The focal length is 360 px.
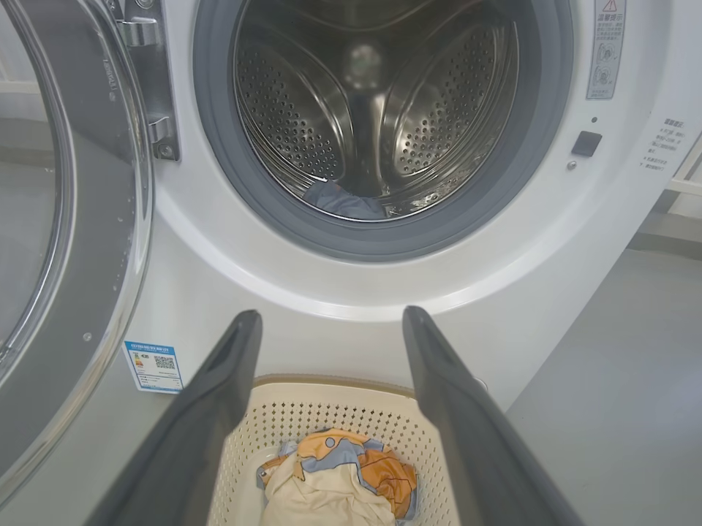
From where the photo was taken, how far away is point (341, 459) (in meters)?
0.45

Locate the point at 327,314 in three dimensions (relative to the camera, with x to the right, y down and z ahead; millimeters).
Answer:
(-29, 63, 436)

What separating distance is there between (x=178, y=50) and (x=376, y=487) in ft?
1.68

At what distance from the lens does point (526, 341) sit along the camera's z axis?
18.42 inches

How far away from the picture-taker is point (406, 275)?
16.68 inches

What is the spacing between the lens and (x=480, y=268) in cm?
41.4

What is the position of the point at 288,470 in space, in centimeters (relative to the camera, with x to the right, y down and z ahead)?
(-7.7, 25.7, 44.5)

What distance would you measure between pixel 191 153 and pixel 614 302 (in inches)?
42.47

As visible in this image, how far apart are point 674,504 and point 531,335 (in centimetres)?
38.2

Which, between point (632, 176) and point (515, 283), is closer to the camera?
point (632, 176)

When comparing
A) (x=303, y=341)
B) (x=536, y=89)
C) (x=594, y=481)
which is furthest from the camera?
(x=594, y=481)

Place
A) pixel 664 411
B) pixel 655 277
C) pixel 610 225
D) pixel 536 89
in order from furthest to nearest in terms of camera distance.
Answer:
pixel 655 277 → pixel 664 411 → pixel 610 225 → pixel 536 89

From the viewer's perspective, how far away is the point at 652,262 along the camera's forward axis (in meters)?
1.21

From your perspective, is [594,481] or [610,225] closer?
[610,225]

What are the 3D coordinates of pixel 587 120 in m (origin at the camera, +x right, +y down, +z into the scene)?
(0.212, -0.128, 0.320)

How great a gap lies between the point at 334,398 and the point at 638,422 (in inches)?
22.64

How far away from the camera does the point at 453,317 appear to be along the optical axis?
439mm

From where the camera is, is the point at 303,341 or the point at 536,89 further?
the point at 303,341

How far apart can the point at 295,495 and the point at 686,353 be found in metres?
0.95

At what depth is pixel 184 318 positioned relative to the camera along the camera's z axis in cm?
43.1

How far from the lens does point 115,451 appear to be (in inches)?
18.30

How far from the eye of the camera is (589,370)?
0.74 meters

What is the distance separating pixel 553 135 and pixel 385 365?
33.3 centimetres
